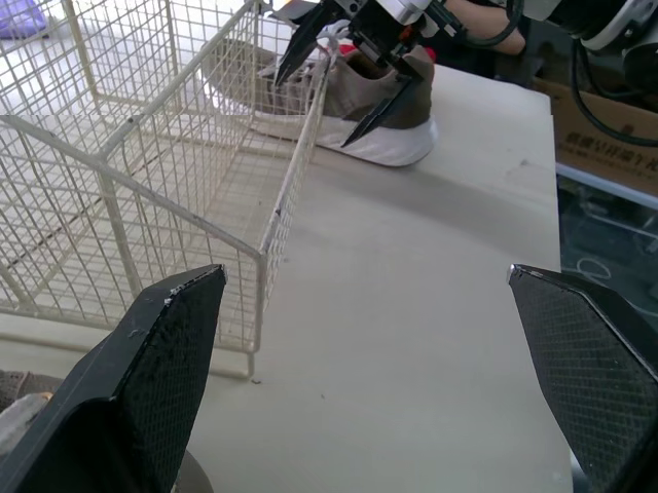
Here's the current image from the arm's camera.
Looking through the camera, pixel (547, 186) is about 18 inches away.
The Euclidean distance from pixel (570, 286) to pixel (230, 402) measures 8 inches.
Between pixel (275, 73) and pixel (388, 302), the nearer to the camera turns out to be pixel (388, 302).
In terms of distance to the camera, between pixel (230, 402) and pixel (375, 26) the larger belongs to pixel (375, 26).
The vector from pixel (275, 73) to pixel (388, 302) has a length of 9 inches.
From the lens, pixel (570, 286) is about 3 inches away.
